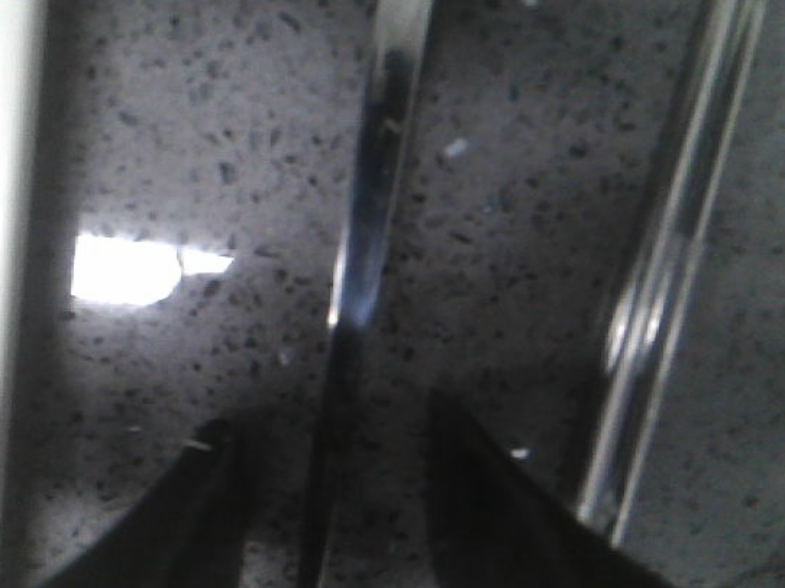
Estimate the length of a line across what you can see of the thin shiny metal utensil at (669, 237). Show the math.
Real span ≈ 1.0 cm
Opposite edges: (644, 230), (703, 246)
Apparent span = √((703 - 644)² + (246 - 230)²) = 61 px
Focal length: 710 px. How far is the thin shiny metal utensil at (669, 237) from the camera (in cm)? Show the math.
Depth = focal length × real span / apparent span = 710 × 1.0 / 61 = 11.6 cm
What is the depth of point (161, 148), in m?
0.113
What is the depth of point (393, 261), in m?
0.118
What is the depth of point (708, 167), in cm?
11.6
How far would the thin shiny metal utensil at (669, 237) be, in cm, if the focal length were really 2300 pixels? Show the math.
Depth = focal length × real span / apparent span = 2300 × 1.0 / 61 = 37.7 cm
